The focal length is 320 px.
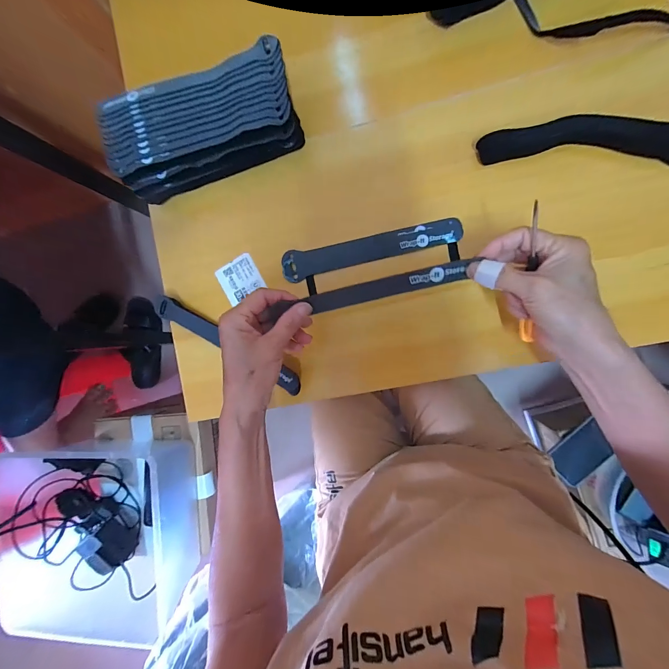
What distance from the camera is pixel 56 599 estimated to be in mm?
582

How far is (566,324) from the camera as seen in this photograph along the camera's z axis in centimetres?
24.4

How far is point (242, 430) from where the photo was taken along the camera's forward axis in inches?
10.70

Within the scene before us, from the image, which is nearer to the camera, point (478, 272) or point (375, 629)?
point (375, 629)

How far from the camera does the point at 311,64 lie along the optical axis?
380 millimetres

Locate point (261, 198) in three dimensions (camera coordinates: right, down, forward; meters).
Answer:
(-0.088, -0.164, 0.391)

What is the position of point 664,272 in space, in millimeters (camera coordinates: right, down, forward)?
(331, -62, 325)

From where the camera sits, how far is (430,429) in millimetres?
452

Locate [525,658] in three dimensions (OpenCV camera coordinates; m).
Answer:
(0.102, 0.174, 0.174)

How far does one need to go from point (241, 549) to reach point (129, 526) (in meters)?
0.55

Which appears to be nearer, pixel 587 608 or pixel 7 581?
pixel 587 608

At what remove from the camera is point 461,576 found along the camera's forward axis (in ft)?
0.76

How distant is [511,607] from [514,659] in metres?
0.03

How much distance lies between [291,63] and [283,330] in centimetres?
33.0

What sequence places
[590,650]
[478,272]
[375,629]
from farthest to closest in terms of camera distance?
[478,272]
[375,629]
[590,650]

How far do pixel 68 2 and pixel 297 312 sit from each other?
67.8 cm

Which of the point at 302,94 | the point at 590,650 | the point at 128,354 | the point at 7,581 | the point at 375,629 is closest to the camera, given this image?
the point at 590,650

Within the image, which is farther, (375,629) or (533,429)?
(533,429)

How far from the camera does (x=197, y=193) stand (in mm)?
382

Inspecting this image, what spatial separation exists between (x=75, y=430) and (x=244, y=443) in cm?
74.2

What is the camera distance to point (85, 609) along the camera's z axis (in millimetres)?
602

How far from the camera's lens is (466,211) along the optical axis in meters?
0.35

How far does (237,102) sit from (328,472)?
46.0 centimetres
